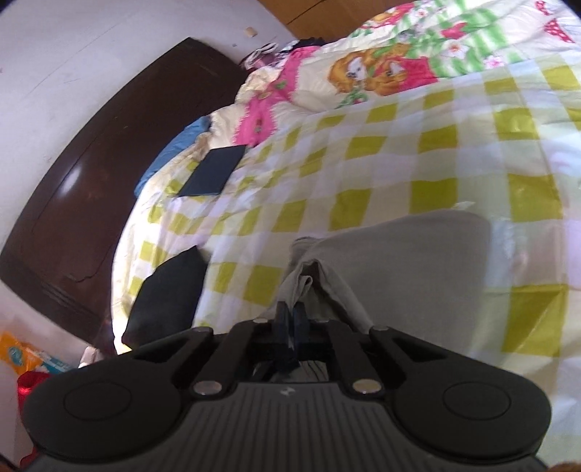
closer to camera (the spot at pixel (245,46) vs the spot at pixel (170,246))	spot at pixel (170,246)
farther from viewpoint the spot at pixel (204,22) vs the spot at pixel (268,261)	spot at pixel (204,22)
closer to camera (the spot at pixel (266,38) vs the spot at pixel (318,187))	spot at pixel (318,187)
lens-to-spot at pixel (190,53) distance (centimeters)	116.2
3D dist the spot at pixel (266,38) to the spot at pixel (190,53) (centimeters)	82.8
